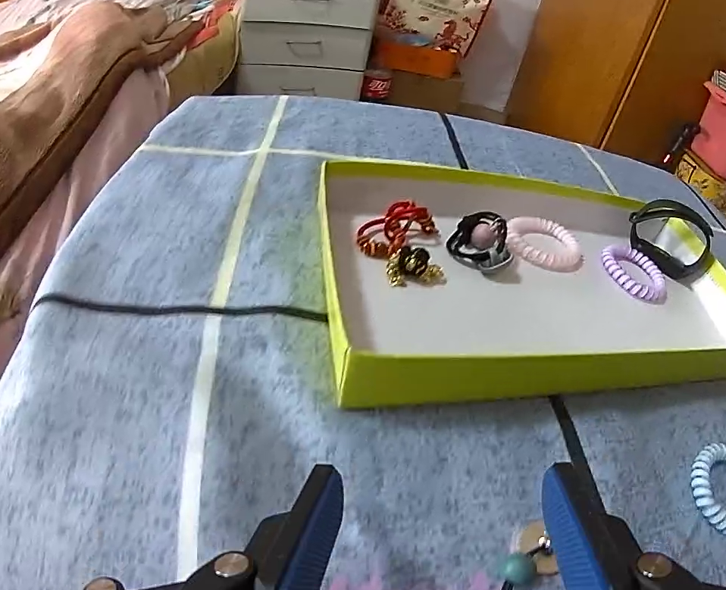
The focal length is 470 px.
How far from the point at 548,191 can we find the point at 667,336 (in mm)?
127

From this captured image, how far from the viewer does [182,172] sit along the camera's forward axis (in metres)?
0.30

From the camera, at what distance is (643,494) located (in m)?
0.16

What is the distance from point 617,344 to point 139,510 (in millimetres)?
245

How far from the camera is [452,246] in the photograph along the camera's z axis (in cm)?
26.8

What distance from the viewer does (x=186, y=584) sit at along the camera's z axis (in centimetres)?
6.7

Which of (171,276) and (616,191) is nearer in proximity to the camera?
(171,276)

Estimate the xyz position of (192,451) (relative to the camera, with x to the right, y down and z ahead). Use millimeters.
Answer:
(-65, 55, 158)

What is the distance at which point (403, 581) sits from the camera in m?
0.13

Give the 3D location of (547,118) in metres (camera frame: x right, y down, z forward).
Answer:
(0.581, -0.601, 1.377)

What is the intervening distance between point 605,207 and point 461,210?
116 millimetres

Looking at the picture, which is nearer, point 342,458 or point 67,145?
point 342,458

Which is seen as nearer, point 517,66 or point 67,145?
point 67,145

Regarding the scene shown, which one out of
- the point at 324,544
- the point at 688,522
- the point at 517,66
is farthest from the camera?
the point at 517,66

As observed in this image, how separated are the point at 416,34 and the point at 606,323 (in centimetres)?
153.9

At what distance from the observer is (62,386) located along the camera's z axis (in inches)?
6.51

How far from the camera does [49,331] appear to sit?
0.601 feet

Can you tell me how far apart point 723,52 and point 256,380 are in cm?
130.7

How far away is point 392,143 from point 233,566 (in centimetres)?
34.8

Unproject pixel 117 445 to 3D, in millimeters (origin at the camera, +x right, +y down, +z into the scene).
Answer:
(-96, 53, 154)

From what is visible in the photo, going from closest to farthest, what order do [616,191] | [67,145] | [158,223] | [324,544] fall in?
[324,544] < [158,223] < [616,191] < [67,145]

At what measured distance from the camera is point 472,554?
0.468 feet

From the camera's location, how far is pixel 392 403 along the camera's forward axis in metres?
0.18
